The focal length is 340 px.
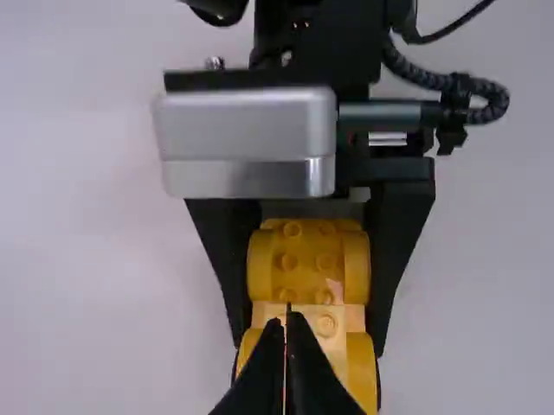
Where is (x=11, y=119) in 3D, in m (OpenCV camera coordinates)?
(-0.220, -0.073, 0.270)

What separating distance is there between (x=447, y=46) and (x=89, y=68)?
288mm

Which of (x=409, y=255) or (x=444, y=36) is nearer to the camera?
(x=409, y=255)

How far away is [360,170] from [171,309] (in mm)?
128

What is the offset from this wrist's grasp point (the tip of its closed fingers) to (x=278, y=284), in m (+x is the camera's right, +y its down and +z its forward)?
(-0.003, -0.002, 0.057)

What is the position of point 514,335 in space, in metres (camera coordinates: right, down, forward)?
(0.110, 0.060, 0.159)

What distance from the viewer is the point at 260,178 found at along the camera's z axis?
91 mm

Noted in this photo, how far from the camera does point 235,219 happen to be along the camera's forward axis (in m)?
0.143

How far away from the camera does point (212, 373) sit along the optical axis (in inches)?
6.65

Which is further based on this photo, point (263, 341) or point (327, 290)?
point (327, 290)

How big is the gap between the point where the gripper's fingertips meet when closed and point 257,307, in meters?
0.059

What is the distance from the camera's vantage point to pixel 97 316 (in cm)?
18.9

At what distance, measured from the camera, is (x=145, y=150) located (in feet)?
0.779

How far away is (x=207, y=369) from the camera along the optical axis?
17.0cm

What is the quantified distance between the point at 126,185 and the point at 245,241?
0.380ft

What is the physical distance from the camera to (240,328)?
0.153m

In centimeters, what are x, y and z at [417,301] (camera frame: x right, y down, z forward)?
(6.8, 4.6, 17.2)

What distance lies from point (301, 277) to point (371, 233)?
3.7 centimetres

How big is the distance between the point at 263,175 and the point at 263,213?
0.113 metres

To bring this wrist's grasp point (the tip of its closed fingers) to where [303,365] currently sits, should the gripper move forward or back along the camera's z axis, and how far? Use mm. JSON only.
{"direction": "back", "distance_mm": 30}

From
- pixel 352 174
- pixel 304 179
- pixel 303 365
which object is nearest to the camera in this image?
pixel 303 365

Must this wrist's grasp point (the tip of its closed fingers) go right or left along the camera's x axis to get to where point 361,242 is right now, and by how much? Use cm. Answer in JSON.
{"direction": "right", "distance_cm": 3.3}

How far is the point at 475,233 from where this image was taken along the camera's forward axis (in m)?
0.183

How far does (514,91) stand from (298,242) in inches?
7.23

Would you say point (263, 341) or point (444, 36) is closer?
point (263, 341)

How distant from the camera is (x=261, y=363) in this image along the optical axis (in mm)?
66

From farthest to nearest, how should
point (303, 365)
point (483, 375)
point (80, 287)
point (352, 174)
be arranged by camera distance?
point (80, 287) → point (483, 375) → point (352, 174) → point (303, 365)
